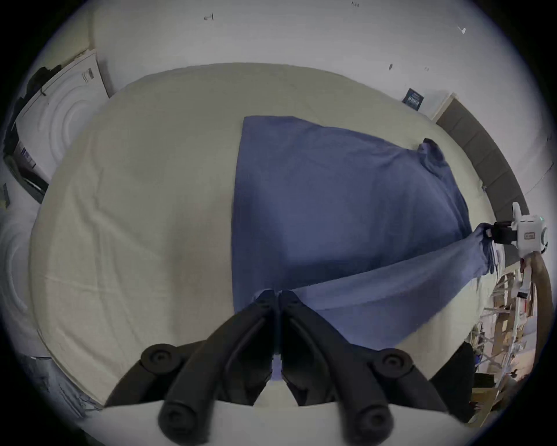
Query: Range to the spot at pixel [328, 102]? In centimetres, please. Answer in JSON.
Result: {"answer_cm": 34.9}
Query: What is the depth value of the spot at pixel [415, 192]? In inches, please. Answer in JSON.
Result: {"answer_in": 9.4}
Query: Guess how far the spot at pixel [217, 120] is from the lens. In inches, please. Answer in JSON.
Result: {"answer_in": 9.9}
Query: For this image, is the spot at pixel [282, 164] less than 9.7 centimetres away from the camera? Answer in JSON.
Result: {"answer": false}
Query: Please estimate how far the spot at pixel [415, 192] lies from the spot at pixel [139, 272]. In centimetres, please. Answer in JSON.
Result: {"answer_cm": 44.6}
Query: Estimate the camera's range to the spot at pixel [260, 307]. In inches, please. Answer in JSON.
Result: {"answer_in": 3.4}
